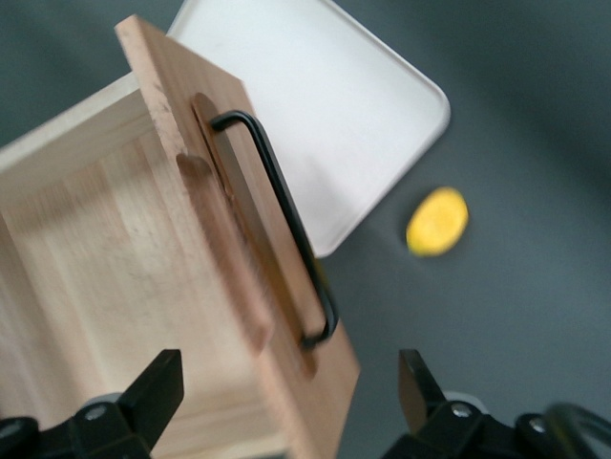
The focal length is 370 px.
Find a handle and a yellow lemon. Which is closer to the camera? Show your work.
Handle: pixel (225, 120), depth ≈ 20.4 cm
Yellow lemon: pixel (437, 224), depth ≈ 42.6 cm
Depths: 20.4 < 42.6
Closer: handle
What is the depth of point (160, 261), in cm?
32.9
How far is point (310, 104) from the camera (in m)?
0.48
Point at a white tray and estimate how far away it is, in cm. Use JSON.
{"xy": [348, 115], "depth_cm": 47.3}
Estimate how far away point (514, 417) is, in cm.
47.4
